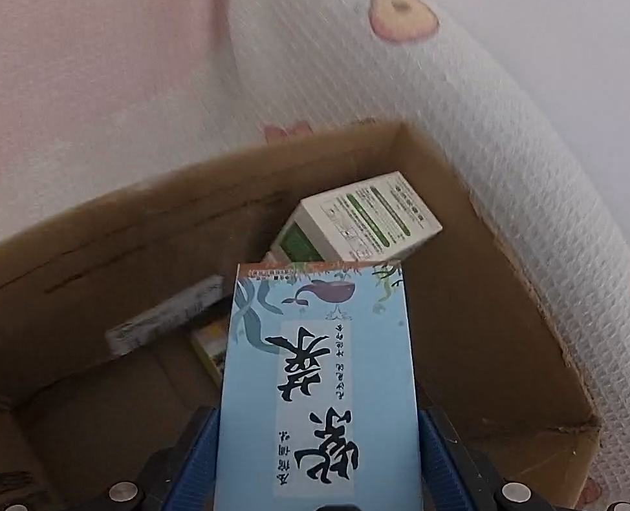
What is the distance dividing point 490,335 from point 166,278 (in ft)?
0.675

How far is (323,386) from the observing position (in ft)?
0.378

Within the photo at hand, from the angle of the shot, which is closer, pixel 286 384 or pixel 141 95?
pixel 286 384

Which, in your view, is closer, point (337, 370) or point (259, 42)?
point (337, 370)

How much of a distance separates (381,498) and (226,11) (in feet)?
1.142

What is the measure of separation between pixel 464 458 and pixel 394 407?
0.031m

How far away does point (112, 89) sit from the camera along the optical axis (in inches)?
11.88

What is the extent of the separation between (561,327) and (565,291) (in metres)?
0.024

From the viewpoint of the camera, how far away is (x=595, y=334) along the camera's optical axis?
0.202 m

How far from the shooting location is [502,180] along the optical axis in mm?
222

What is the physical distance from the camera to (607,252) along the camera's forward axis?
0.198 metres

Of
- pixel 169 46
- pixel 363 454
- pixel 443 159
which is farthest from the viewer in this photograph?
pixel 169 46

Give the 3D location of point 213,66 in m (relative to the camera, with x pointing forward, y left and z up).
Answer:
(0.319, 0.090, 0.171)

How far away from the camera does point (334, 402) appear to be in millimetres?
112

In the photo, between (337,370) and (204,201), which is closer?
(337,370)

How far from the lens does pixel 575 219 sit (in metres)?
0.206

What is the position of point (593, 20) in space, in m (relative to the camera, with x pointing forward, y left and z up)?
(0.200, -0.198, 0.185)

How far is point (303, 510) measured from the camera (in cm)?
9.7

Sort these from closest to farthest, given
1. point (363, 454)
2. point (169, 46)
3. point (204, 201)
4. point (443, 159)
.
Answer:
point (363, 454) → point (204, 201) → point (443, 159) → point (169, 46)

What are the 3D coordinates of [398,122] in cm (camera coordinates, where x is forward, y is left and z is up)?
(23.3, -5.0, 8.4)

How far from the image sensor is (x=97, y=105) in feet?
0.979

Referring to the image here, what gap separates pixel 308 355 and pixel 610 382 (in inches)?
8.44
